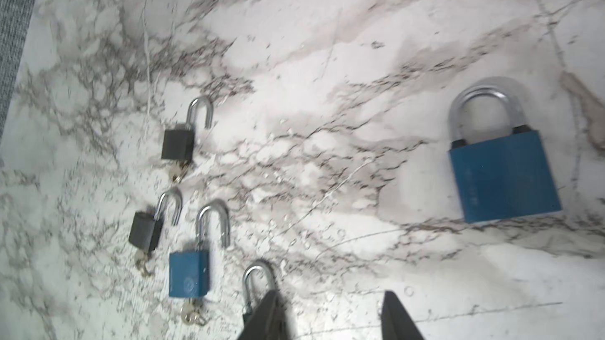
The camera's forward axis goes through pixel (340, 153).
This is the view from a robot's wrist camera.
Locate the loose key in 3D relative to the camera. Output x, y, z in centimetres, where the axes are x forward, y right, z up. (14.1, 13.6, 1.3)
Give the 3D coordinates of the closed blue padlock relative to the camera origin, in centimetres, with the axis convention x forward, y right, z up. (14.3, 8.7, -1.3)
